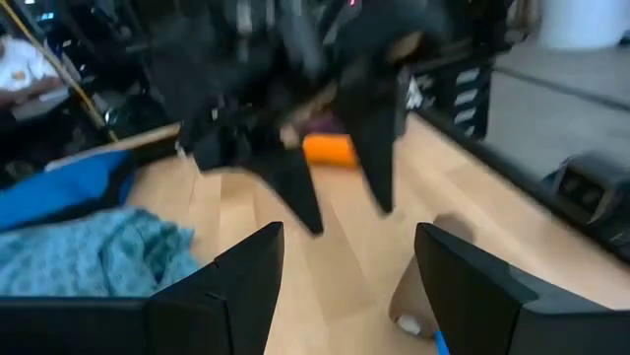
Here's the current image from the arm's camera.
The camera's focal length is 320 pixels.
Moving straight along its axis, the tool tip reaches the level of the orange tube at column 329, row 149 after 15.2 in.
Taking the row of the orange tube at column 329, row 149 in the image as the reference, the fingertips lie below it.
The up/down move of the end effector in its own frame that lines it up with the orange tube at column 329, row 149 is 2.7 in down.
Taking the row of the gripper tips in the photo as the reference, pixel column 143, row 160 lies above it.
